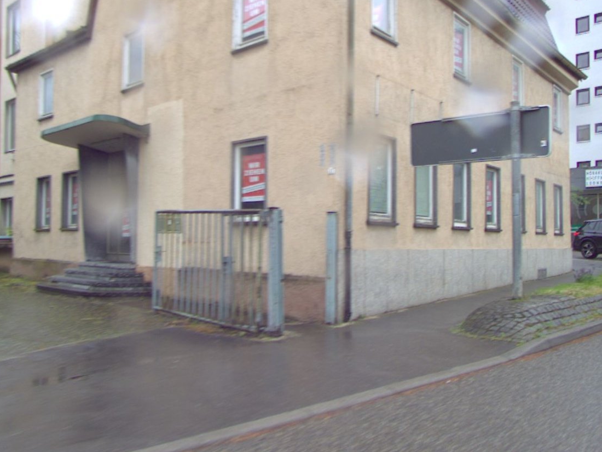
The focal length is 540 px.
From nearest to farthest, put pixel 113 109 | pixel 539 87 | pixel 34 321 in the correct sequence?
pixel 34 321 → pixel 113 109 → pixel 539 87

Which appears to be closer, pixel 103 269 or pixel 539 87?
pixel 103 269

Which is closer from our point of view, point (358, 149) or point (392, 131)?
point (358, 149)

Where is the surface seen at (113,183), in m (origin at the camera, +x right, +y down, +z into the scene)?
(-5.01, -1.09, 14.07)

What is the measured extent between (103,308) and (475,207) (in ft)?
27.3

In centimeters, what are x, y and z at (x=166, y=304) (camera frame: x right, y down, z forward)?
(-231, 129, 920)

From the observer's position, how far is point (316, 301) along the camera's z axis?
885cm

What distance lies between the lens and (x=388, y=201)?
9.95 m

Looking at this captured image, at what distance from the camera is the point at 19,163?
16.4m

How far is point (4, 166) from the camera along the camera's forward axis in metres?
20.4

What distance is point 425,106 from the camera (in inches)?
426

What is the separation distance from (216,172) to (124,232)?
419 centimetres

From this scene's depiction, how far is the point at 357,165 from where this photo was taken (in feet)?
29.6

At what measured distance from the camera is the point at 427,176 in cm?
1111

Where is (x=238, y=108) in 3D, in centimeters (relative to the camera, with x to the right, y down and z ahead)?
(-119, -215, 1021)

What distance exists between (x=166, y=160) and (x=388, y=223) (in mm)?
5013

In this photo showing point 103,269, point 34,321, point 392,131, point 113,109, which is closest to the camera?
point 34,321

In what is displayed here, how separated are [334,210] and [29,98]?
12113 millimetres

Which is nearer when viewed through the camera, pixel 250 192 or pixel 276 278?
pixel 276 278

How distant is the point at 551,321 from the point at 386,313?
2.56 meters

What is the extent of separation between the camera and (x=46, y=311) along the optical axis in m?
9.46

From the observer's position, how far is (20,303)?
10.4m

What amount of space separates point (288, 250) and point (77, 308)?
4.17m
